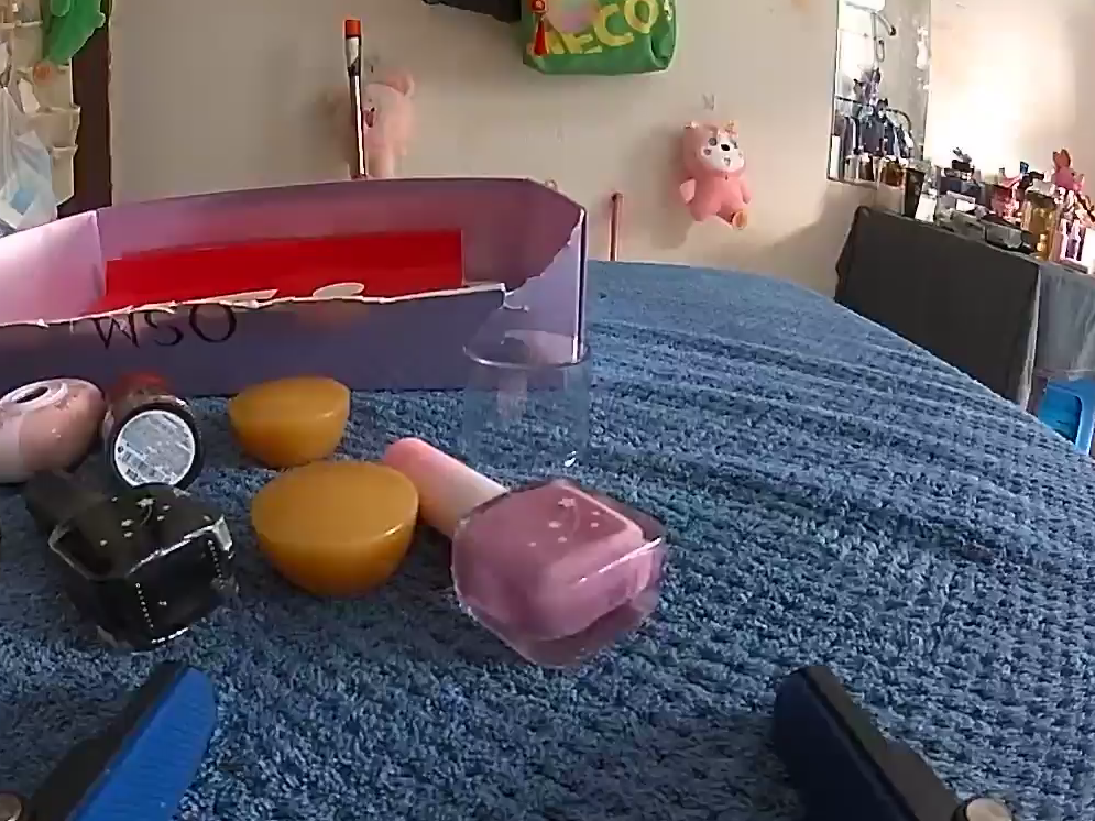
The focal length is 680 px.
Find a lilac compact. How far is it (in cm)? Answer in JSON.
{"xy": [556, 567], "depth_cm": 13.0}
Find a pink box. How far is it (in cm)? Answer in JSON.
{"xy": [30, 332], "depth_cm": 21.6}
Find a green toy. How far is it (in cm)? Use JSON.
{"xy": [73, 6], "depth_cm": 86.3}
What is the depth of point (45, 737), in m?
0.102
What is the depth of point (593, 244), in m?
1.464
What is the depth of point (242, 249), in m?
0.415
